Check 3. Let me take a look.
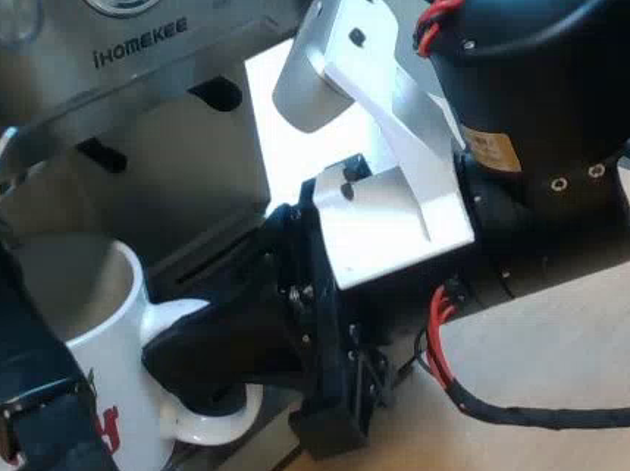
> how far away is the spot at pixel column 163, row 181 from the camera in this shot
485 millimetres
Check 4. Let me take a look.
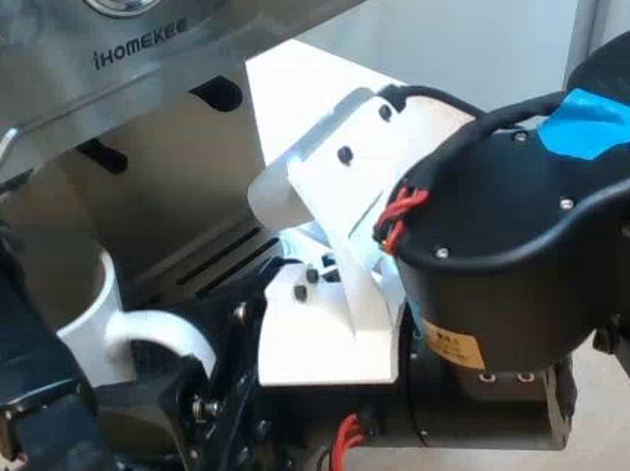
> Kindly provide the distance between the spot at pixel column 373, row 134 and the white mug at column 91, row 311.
129 millimetres
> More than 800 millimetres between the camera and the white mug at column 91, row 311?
no
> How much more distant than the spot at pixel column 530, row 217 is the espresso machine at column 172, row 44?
72 millimetres
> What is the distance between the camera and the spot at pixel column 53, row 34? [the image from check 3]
269 millimetres
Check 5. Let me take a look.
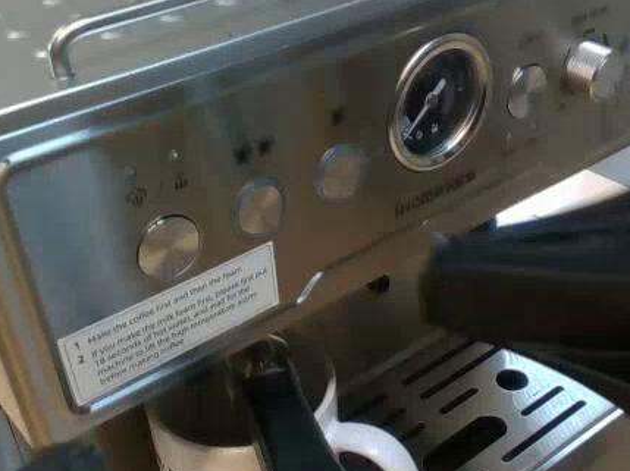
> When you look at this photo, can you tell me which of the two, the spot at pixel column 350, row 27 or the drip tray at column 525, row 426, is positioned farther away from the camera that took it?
the drip tray at column 525, row 426
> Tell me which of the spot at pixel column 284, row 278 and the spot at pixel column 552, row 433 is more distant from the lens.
the spot at pixel column 552, row 433
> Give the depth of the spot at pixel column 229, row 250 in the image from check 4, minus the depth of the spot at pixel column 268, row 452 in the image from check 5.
246 millimetres
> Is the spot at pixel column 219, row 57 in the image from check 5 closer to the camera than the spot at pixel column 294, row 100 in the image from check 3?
yes
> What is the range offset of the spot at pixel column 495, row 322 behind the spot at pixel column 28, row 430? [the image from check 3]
316 millimetres
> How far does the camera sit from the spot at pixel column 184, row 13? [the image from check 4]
305 millimetres
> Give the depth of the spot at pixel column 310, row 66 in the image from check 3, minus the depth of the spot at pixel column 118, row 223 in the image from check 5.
59 millimetres
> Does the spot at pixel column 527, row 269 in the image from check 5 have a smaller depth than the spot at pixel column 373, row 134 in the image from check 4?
yes
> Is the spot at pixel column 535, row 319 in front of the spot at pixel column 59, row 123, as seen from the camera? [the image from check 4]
yes
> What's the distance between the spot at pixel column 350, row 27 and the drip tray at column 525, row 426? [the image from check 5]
291 millimetres
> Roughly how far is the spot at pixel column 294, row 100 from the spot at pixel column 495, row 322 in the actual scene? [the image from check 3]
299 millimetres
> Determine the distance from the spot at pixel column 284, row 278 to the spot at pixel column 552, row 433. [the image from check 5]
252 millimetres
